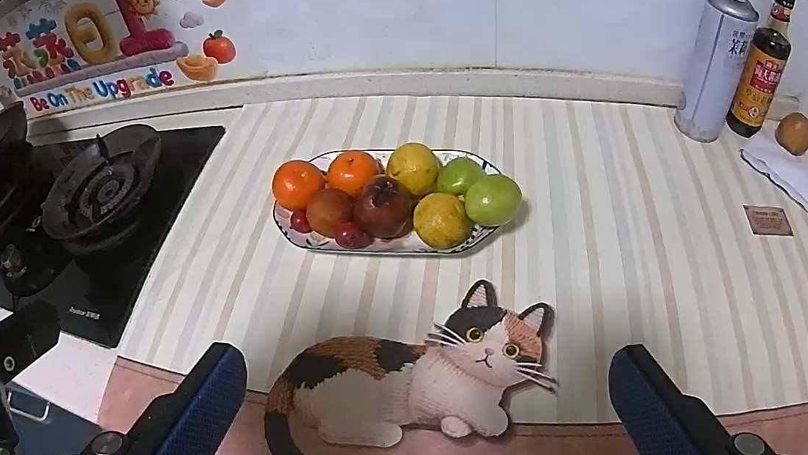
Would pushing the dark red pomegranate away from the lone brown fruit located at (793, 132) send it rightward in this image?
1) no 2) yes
1) no

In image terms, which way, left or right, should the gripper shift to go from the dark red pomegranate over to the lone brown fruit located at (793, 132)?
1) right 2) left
1) right

